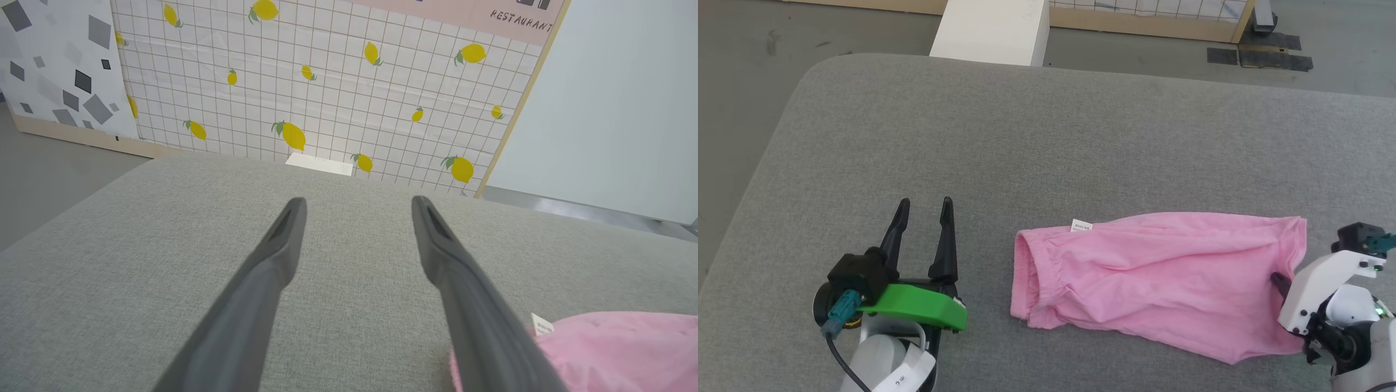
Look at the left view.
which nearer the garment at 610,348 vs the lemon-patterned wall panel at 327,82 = The garment.
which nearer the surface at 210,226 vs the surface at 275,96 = The surface at 210,226.
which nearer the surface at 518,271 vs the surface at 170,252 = The surface at 170,252.
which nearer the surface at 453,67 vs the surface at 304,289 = The surface at 304,289.
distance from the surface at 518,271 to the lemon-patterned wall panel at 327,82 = 71.0 cm.
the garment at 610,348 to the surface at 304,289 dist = 23.5 cm.
